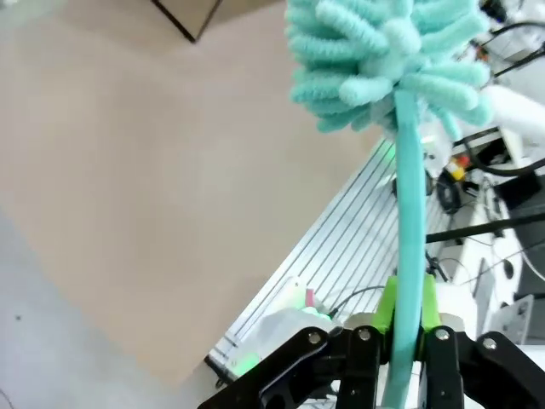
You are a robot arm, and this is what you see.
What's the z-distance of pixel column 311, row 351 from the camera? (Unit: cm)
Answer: 9.7
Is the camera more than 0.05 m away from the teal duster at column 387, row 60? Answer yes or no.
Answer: yes
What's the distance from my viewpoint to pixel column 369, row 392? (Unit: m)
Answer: 0.077
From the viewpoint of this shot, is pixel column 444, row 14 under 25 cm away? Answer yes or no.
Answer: yes
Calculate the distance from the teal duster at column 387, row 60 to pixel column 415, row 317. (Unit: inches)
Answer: 4.0
